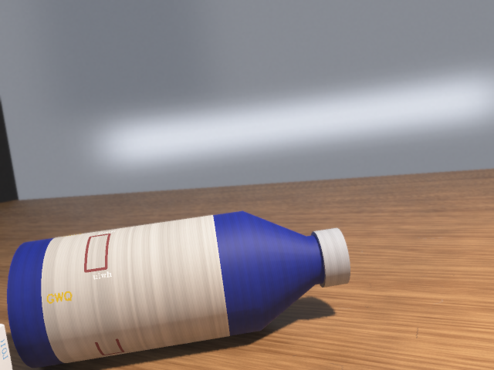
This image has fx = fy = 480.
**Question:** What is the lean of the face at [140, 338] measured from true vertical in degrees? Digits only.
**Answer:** 33

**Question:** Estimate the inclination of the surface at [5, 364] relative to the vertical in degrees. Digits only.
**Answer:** 0

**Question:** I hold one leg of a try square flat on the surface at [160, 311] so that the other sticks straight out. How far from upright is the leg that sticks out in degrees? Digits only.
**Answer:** 83

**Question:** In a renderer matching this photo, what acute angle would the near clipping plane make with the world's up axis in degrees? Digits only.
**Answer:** 6

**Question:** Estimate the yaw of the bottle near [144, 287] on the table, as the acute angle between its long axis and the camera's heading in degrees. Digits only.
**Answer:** 85

